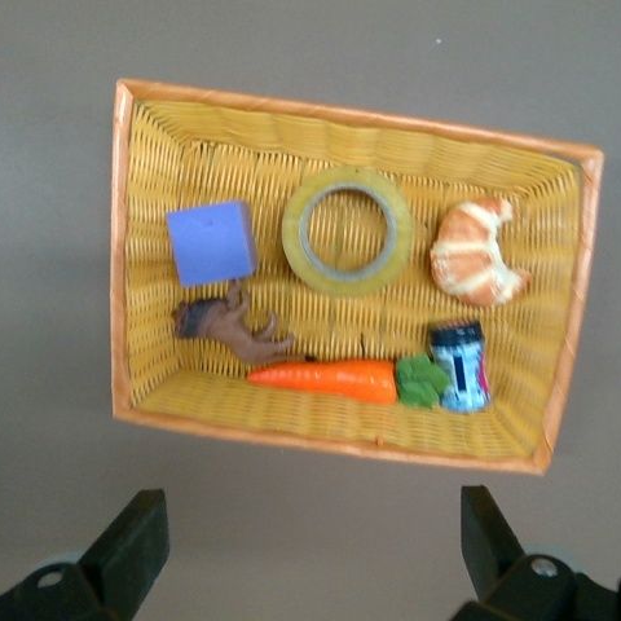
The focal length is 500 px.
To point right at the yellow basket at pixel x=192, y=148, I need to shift 12.6 cm left and 17.3 cm up.
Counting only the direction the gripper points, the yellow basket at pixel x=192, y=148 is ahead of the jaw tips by 30.5 cm.
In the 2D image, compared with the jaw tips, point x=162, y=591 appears lower.
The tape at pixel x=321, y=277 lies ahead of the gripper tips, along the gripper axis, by 27.4 cm.
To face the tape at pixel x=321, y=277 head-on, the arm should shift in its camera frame up.
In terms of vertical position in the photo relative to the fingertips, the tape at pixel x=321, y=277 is further up.
